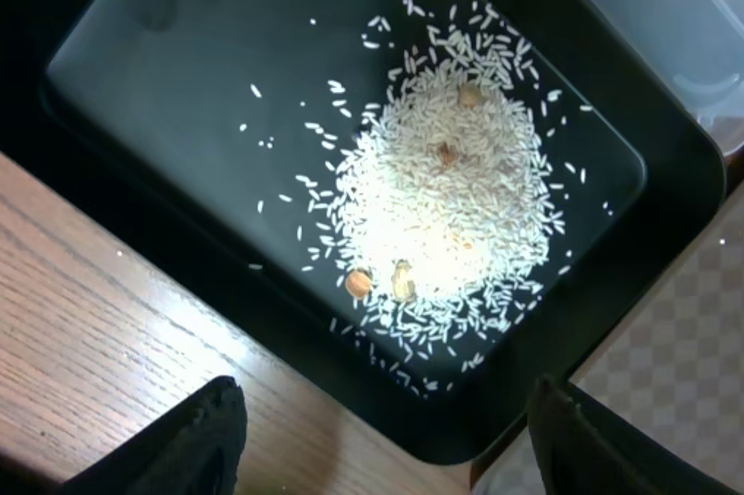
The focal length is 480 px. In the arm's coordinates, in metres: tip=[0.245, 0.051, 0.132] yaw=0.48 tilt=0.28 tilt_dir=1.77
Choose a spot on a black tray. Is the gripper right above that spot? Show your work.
Black tray: at (126, 182)
Where the gripper would land: (358, 247)
Offset right in the picture ≈ -0.108 m
Offset up in the picture ≈ 0.031 m
Picture right, in the arm's axes = (cos(yaw), sin(yaw)) = (cos(0.48), sin(0.48)) = (0.887, 0.462)
Picture up, in the arm's axes = (-sin(yaw), cos(yaw)) = (-0.462, 0.887)
Move = offset right * picture right + offset up * picture up = -0.108 * (0.887, 0.462) + 0.031 * (-0.462, 0.887) = (-0.110, -0.022) m
Goal = tip + move = (0.245, 0.051) + (-0.110, -0.022) = (0.135, 0.029) m
Length of the move = sqrt((-0.110)^2 + (-0.022)^2) = 0.112 m
Lined up (within 0.02 m)? 0.112 >= 0.02, so no
